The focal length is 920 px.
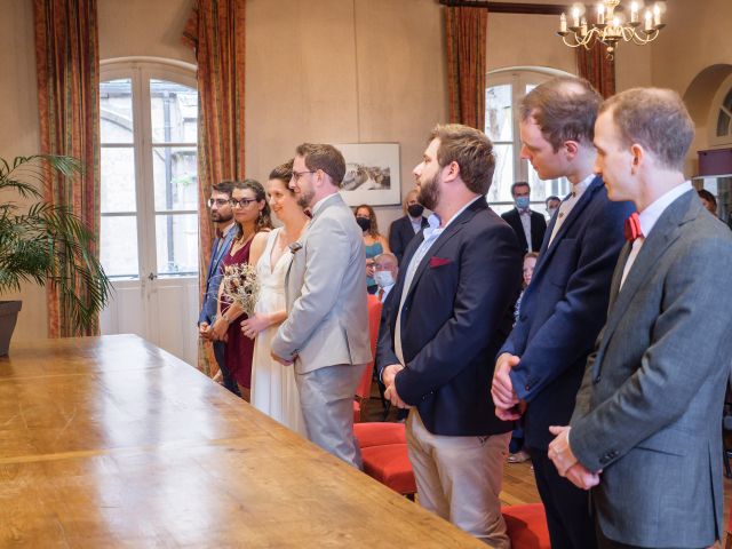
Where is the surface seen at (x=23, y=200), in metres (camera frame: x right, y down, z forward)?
(-3.24, -0.70, 8.68)

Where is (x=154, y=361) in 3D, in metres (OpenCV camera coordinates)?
(-0.86, 0.36, 3.74)

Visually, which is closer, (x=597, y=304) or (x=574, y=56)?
(x=597, y=304)

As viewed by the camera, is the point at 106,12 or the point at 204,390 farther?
the point at 106,12

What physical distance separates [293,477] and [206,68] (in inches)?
306

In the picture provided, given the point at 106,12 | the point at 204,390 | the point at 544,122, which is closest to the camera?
the point at 544,122

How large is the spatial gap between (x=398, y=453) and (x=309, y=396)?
0.45 metres

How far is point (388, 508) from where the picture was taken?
65.7 inches

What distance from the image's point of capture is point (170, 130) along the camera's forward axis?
30.8 ft

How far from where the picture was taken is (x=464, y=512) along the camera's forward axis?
281 centimetres

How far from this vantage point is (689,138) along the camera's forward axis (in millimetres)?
1993

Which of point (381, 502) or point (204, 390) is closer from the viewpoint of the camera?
point (381, 502)

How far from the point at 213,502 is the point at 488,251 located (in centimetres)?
136

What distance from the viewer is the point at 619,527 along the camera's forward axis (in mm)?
1947

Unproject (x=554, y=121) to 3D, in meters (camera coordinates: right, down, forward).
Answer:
(0.50, -0.41, 2.46)

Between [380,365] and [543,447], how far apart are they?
2.94 feet

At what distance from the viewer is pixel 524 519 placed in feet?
9.21

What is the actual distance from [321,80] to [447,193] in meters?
6.96

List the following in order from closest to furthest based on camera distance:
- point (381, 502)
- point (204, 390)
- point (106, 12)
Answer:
1. point (381, 502)
2. point (204, 390)
3. point (106, 12)

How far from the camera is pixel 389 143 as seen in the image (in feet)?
32.6

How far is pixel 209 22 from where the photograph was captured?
29.8ft

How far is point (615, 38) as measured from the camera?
7.39 meters

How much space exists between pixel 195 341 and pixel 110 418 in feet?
22.7
